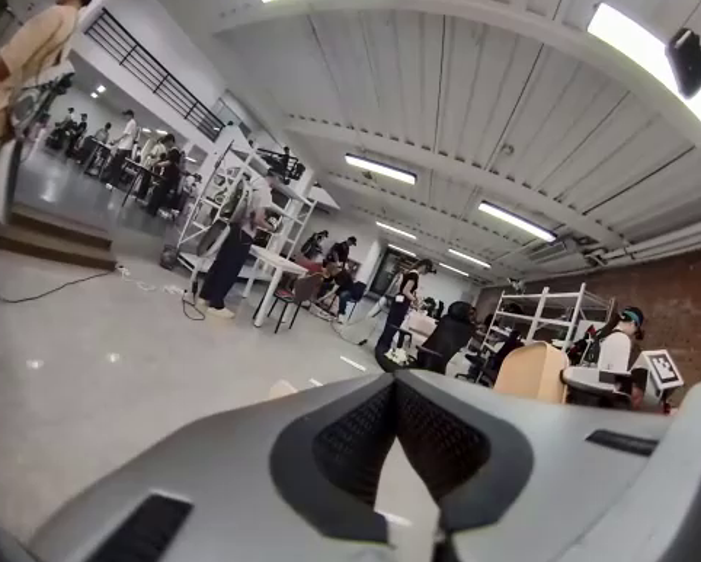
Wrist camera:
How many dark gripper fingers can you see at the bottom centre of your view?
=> Two gripper fingers.
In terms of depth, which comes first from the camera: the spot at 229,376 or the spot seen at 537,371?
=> spot seen at 537,371
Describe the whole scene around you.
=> You are in a large, bright indoor workspace with a shiny pale floor, a white ribbed ceiling with long lights, and a brick wall on the right. Many people are standing or sitting around tables and white metal racks, with more people gathered in the background on the left. Your grey gripper with its dark fingers fills the bottom of the view.
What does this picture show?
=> It shows a wide-angle view over a robot gripper of a busy indoor workspace where many people are gathered around tables and white metal racks.
